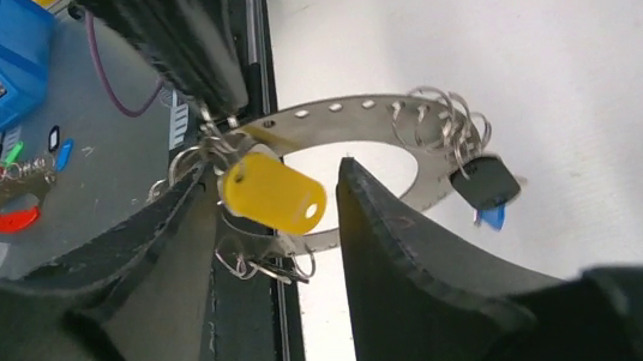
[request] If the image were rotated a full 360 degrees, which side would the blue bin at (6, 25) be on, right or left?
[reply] Left
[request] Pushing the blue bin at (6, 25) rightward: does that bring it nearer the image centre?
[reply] Yes
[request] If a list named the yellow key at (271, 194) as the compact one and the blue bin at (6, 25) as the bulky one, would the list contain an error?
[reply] No
